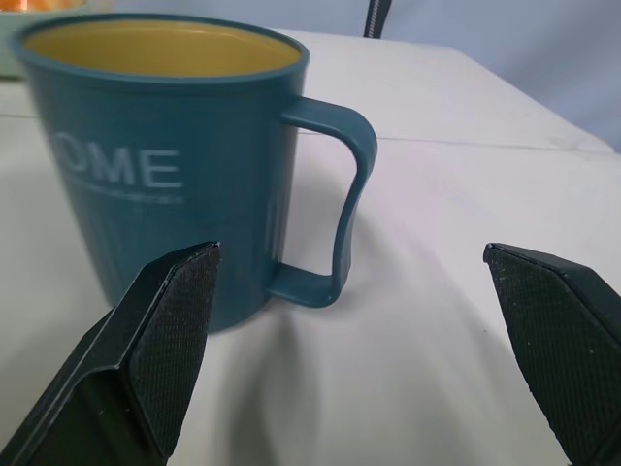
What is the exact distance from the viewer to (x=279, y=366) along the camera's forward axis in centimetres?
13.9

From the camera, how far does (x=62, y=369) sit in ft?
0.186

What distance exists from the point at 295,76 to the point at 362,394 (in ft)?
0.354

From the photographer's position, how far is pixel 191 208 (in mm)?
106

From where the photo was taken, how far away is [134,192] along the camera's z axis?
0.100 m

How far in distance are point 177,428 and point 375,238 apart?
5.90 inches

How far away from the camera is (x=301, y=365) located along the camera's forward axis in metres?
0.141

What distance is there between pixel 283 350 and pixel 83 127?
3.89 inches

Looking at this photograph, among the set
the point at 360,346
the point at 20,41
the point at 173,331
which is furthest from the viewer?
the point at 360,346

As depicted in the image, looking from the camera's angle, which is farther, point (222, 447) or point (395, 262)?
point (395, 262)

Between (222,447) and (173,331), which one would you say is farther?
(222,447)

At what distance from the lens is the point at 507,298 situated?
0.301 ft

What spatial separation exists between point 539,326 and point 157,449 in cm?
7.7

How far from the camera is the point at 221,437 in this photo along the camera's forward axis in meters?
0.118

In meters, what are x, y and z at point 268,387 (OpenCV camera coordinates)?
(-0.013, 0.054, 0.133)

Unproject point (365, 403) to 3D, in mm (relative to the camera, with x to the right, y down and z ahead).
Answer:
(21, 59, 132)

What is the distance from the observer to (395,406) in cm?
13.3

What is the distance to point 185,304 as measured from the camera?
7.7 cm

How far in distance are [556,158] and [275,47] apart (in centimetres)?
29.8

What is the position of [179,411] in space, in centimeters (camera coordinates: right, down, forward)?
(-2.4, 3.4, 7.2)

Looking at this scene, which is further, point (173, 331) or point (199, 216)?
point (199, 216)

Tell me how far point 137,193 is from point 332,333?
0.091 metres

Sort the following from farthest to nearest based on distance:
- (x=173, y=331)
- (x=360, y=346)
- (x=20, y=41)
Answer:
1. (x=360, y=346)
2. (x=20, y=41)
3. (x=173, y=331)
